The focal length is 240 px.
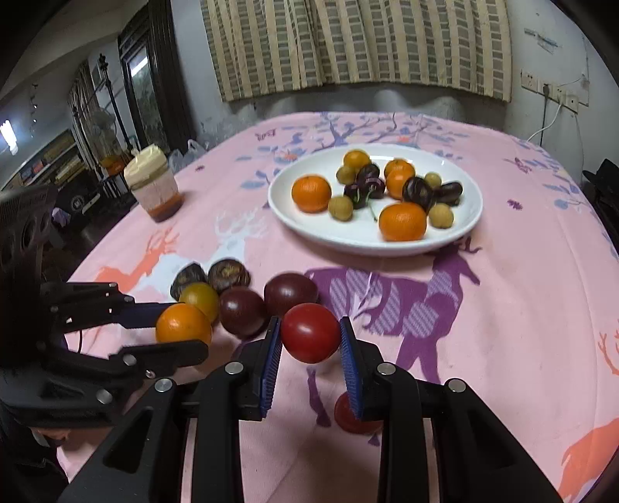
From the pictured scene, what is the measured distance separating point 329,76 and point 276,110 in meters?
0.392

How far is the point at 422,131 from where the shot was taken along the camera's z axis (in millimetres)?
431

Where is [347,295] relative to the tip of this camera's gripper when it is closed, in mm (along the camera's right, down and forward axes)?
(28, -10, 62)

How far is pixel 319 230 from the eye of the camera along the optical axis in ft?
0.809

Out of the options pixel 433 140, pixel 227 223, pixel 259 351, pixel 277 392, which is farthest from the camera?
pixel 433 140

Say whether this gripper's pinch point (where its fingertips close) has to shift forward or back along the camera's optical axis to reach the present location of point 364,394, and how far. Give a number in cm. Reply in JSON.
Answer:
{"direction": "back", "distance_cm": 5.9}

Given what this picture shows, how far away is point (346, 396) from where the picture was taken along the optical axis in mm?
120

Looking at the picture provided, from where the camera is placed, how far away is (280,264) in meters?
0.230

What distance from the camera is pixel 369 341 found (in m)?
0.163

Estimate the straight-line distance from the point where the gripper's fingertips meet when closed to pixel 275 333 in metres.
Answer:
0.030

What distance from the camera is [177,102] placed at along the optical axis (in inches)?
43.94

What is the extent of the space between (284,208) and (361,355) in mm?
205

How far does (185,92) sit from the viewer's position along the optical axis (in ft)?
3.737

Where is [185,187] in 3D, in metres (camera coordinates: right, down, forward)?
(-0.256, -0.155, 0.420)

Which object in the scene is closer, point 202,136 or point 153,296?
point 153,296

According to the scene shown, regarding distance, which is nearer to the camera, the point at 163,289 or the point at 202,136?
the point at 163,289

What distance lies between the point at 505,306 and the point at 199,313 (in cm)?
23.3

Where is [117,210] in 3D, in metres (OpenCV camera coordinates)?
(-2.454, -0.675, 2.222)

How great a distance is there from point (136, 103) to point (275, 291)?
1.964 metres

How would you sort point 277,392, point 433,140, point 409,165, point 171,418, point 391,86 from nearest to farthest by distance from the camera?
point 171,418, point 277,392, point 409,165, point 433,140, point 391,86

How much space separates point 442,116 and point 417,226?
0.971 metres

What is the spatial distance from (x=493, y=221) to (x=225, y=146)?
2.009ft

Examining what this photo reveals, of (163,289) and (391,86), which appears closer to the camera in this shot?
(163,289)

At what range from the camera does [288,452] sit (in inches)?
4.52

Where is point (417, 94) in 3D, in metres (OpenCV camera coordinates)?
(0.456, -0.724, 0.752)

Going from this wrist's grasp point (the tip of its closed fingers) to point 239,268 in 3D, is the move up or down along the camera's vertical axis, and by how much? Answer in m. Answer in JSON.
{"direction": "up", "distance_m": 0.032}

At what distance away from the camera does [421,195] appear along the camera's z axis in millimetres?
225
